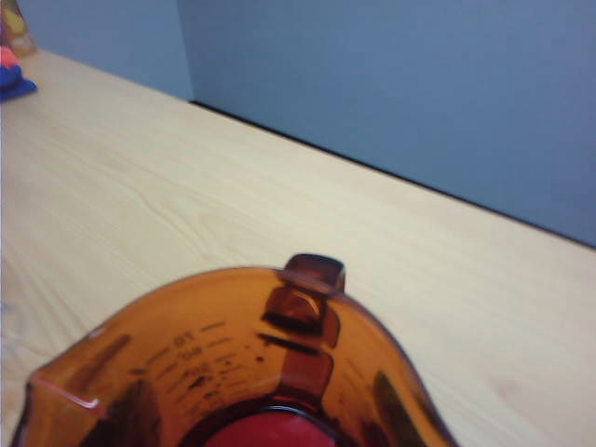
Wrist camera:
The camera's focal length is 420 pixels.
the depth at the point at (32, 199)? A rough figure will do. Roughly 0.47 m.
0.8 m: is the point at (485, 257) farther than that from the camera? nope
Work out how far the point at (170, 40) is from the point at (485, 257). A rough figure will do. 2.42 m or so.
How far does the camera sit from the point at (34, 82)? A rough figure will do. I'd estimate 0.80 m.
